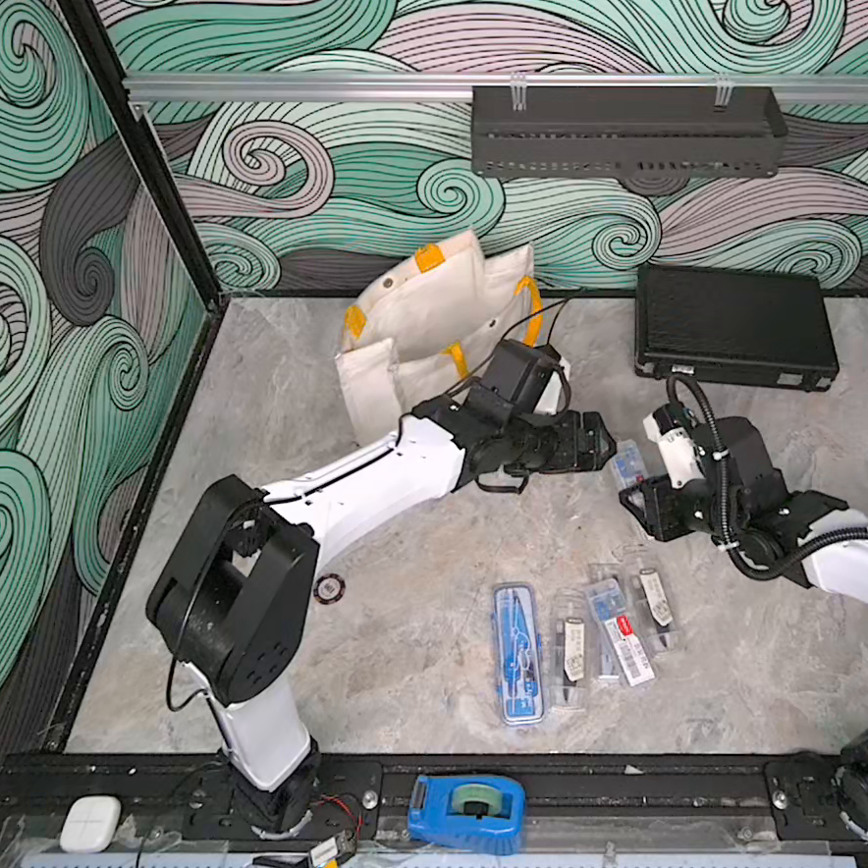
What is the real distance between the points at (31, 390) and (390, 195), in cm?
56.1
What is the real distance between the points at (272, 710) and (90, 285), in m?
0.647
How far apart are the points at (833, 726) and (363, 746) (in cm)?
52.4
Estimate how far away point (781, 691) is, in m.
0.829
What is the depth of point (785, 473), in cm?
101.4
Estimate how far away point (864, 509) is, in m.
0.975
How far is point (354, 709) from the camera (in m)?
0.812
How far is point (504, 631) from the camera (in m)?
0.854
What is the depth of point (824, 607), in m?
0.889
